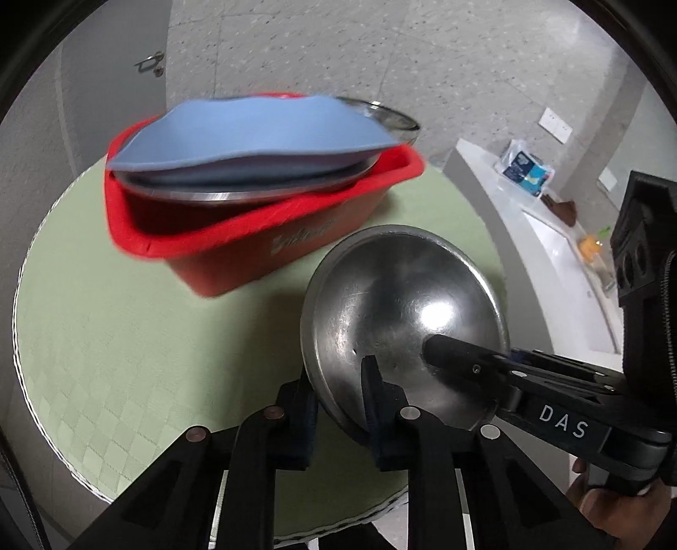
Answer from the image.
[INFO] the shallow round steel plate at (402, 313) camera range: 16.2 cm
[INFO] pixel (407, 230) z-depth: 15.4 cm
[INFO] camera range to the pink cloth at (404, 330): no pink cloth in this image
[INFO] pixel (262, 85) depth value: 54.7 cm
